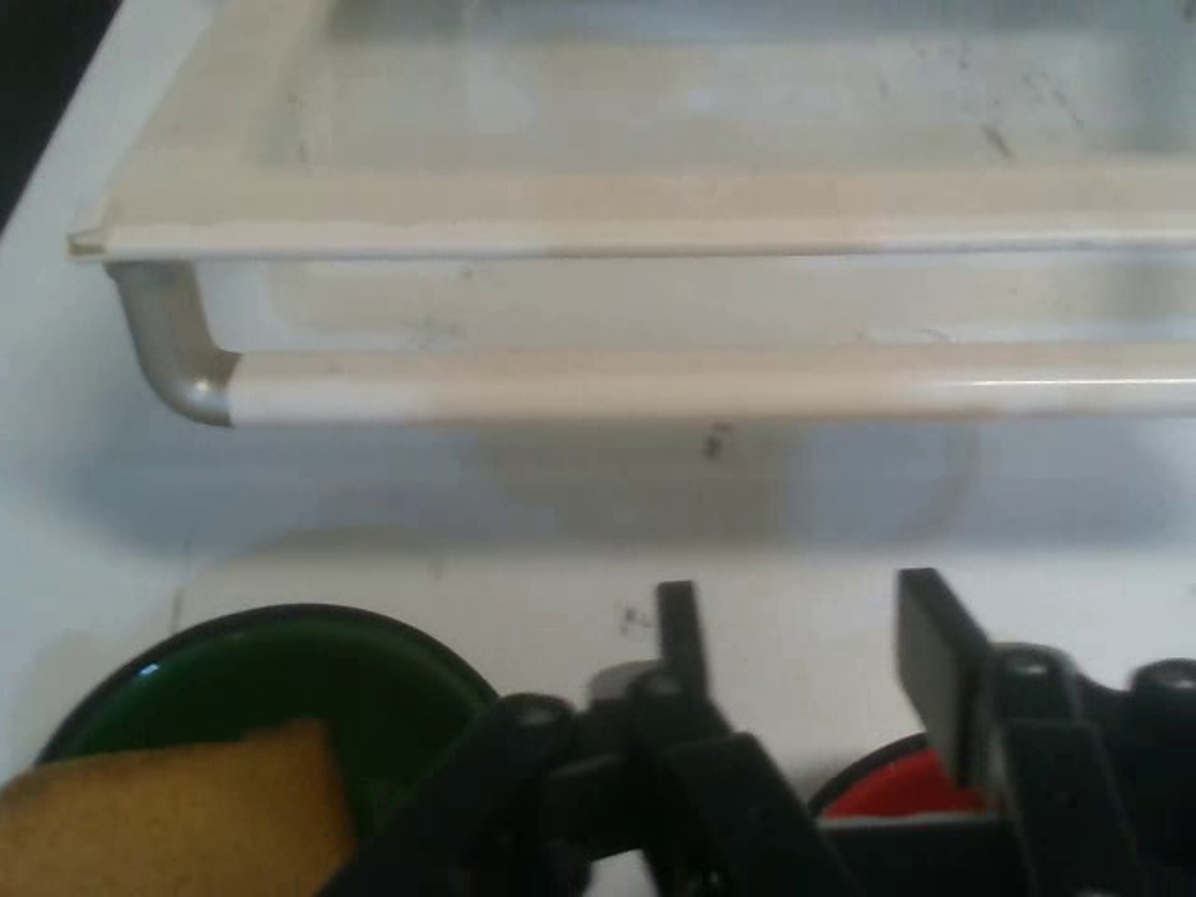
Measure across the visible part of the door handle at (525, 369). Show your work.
True size ≈ 23.6 cm
Endpoints: (133, 338), (1085, 414)
Apparent size = √((1085 − 133)² + (414 − 338)²) = 955 px
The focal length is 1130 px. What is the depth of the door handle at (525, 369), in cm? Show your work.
Distance from the camera = focal length × true size ÷ apparent size = 1130 × 23.6 ÷ 955 = 27.9 cm
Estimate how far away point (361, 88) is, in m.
0.457
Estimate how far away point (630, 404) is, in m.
0.279
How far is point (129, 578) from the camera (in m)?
0.399
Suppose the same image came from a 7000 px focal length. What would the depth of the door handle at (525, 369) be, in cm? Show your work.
Distance from the camera = focal length × true size ÷ apparent size = 7000 × 23.6 ÷ 955 = 173.0 cm
